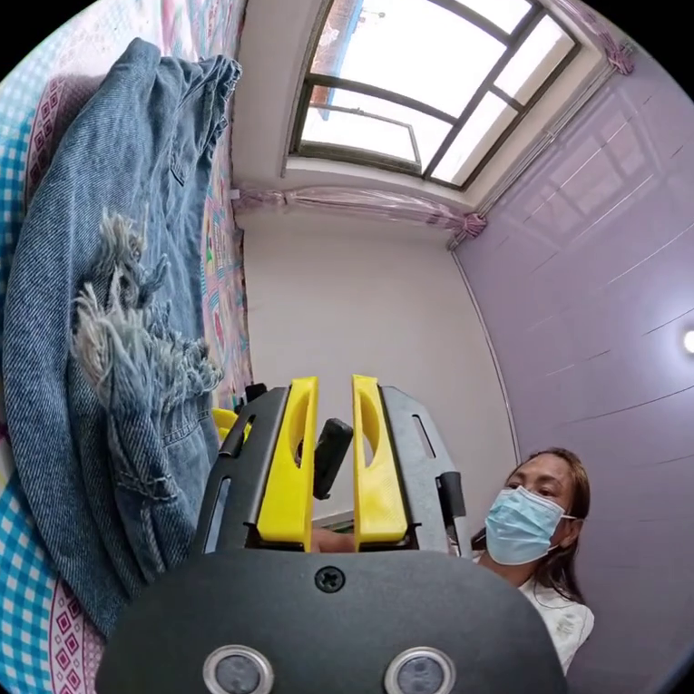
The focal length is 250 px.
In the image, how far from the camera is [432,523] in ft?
0.187

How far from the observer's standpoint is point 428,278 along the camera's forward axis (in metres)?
2.377

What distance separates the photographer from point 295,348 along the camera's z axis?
5.836 feet

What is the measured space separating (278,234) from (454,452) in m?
2.341

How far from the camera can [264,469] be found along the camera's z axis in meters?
0.071

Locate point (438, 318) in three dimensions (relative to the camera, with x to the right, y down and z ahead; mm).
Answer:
(827, -269, 2233)

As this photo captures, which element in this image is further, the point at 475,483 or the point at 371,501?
the point at 475,483

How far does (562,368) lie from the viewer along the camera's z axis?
1.667 metres

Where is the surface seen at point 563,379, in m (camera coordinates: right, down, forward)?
(1.811, 0.201, 1.660)

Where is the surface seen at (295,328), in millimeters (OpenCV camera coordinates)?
(-373, -137, 1829)

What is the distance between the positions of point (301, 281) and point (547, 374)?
221.1cm

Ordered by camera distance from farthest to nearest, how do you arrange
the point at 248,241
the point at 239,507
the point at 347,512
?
the point at 248,241 > the point at 347,512 > the point at 239,507

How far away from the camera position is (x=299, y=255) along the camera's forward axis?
2.043m

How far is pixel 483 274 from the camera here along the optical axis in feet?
7.768

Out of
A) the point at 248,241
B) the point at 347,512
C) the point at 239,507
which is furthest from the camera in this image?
the point at 248,241

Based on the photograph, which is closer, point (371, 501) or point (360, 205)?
point (371, 501)

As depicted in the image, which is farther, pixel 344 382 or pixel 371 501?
pixel 344 382

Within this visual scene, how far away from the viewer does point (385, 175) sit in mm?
1849

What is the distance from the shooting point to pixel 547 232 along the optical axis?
5.448 feet

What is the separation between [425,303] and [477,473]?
1.572m

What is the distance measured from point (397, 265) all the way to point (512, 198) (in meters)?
1.312

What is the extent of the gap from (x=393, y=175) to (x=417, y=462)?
7.773 feet

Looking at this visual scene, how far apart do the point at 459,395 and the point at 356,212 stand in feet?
5.637
